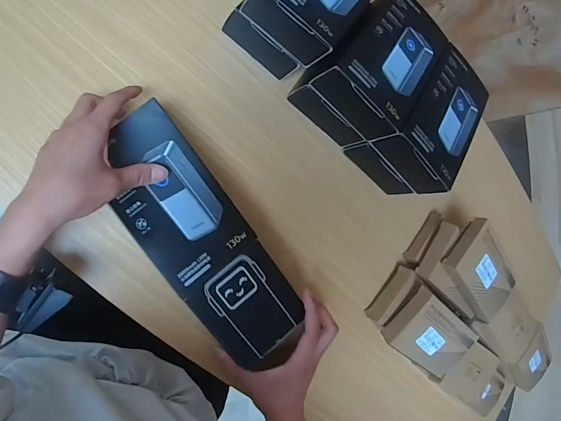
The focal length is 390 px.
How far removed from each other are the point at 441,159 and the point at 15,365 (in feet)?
1.825

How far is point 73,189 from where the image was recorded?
0.283m

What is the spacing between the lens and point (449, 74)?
0.452 meters

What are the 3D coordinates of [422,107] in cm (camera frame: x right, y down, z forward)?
(16.8, -12.0, 42.7)

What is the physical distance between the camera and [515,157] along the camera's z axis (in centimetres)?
121.8

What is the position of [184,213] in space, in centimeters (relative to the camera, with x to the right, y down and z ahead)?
(-9.3, 0.3, 37.2)

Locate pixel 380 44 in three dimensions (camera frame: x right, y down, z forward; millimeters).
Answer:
(116, -186, 405)

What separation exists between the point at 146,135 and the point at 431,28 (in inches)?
14.87

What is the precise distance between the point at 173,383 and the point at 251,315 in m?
0.187

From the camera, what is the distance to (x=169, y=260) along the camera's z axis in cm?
36.7

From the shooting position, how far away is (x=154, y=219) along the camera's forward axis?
36.2 cm

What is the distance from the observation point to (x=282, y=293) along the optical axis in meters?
0.418

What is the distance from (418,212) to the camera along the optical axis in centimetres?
58.7

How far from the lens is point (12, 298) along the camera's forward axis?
0.915 ft

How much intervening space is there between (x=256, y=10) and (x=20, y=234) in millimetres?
319

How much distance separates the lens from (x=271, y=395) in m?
0.418

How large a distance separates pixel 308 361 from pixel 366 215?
0.219 m
